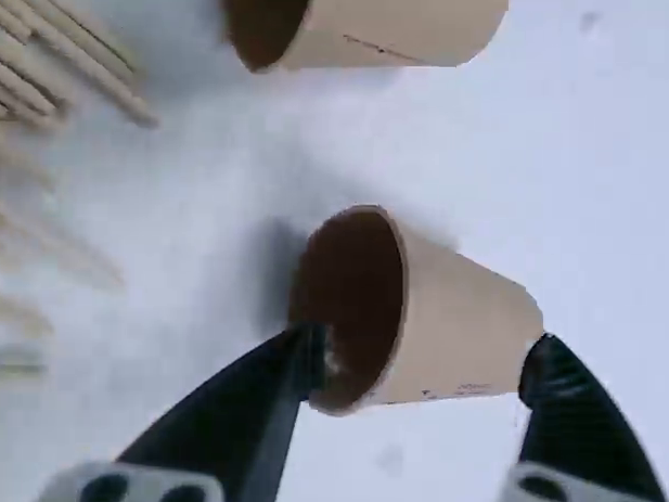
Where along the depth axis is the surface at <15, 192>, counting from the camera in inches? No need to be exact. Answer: 6in
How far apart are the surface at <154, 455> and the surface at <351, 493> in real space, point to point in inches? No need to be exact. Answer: 6in
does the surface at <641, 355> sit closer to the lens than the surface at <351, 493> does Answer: no
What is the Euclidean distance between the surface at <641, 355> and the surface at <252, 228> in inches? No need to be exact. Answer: 10in
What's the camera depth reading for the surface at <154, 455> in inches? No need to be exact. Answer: 3in
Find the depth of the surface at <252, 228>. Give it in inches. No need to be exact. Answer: 8in
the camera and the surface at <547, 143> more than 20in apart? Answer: no
